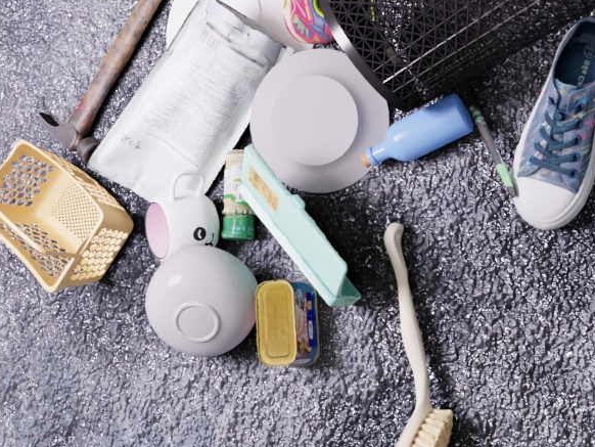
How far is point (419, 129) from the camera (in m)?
1.042
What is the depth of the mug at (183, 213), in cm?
114.6
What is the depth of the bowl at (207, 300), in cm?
109.6
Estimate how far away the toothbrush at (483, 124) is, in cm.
103.5
